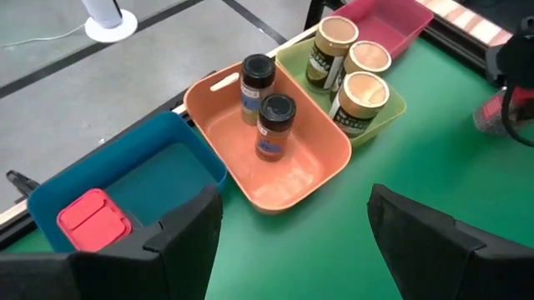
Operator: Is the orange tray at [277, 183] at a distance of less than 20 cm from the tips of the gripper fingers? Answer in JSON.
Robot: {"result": false}
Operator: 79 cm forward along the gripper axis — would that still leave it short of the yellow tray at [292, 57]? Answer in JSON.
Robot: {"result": false}
